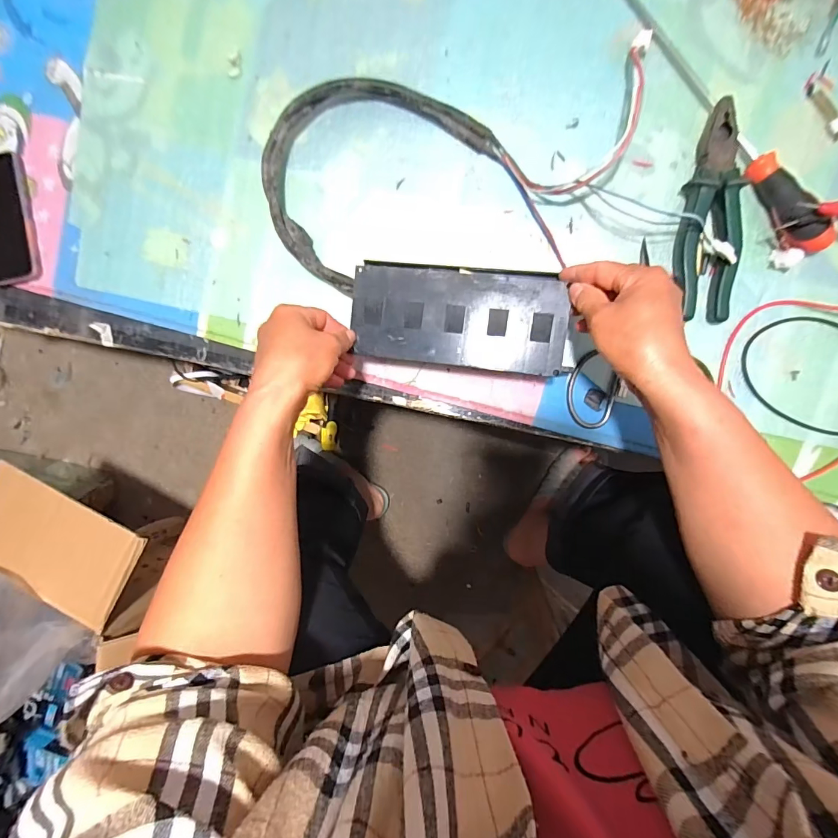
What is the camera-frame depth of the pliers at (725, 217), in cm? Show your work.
Opposite edges: (725, 95), (692, 318)
Physical size across the view ~ 21.5 cm
Size in the image = sqrt((725 - 692)**2 + (318 - 95)**2) = 225 px
Focal length ~ 410 px
Depth = focal length * physical size / size in the image = 410 * 21.5 / 225 = 39.2 cm
